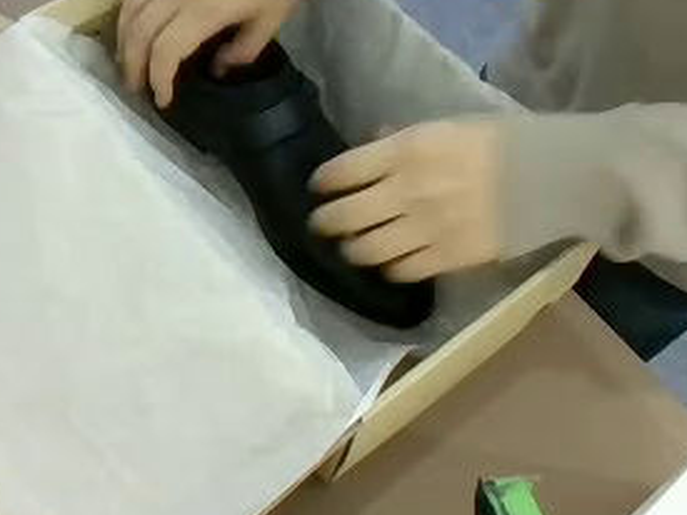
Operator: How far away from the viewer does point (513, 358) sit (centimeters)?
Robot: 59.6
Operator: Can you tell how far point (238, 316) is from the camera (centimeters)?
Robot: 45.0
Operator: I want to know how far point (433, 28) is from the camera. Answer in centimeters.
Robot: 204.2
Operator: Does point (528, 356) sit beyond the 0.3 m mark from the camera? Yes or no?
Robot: Yes.
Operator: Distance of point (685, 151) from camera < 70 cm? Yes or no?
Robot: Yes.
